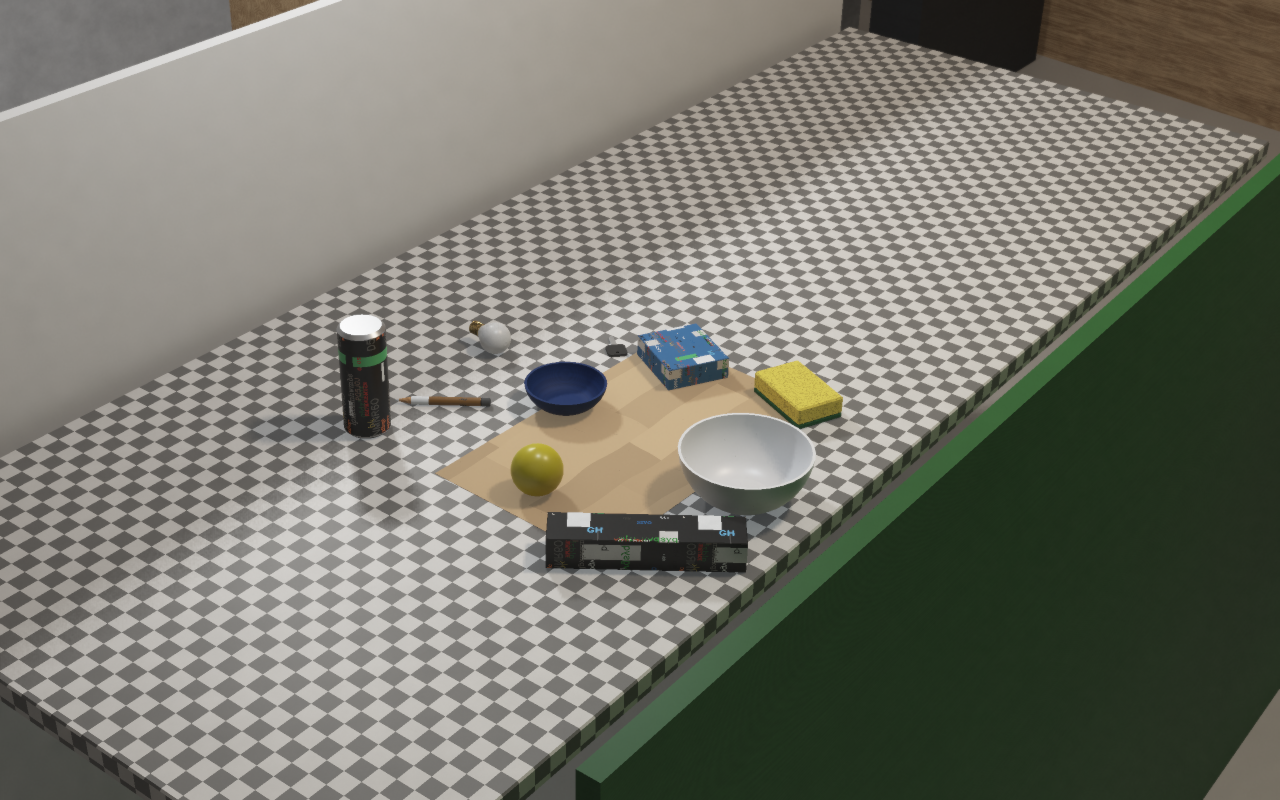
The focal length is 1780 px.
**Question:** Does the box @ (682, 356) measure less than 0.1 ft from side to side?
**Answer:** nope

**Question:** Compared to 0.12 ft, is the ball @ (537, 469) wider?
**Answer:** yep

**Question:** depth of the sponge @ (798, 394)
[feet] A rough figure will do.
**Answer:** Depth: 7 ft.

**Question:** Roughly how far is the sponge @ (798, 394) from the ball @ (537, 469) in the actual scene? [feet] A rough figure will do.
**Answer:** Roughly 1 ft.

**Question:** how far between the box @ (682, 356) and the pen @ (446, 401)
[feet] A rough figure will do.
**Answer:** Close to 1 ft.

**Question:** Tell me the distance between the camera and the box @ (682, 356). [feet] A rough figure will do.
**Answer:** Roughly 7 ft.

